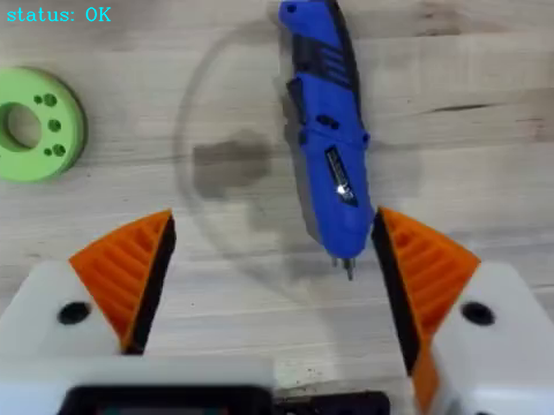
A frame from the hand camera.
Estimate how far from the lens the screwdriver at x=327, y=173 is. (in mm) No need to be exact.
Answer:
324
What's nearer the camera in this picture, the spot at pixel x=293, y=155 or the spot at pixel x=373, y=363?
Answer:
spot at pixel x=293, y=155
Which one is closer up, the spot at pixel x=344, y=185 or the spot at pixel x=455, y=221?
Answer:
spot at pixel x=344, y=185
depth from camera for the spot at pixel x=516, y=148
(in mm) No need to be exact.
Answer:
372
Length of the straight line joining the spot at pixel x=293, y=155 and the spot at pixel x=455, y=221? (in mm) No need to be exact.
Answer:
160
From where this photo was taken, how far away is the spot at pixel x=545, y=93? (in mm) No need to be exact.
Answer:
361
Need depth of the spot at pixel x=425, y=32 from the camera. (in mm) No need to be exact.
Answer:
340
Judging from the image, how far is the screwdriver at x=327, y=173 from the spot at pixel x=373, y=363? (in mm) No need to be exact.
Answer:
215
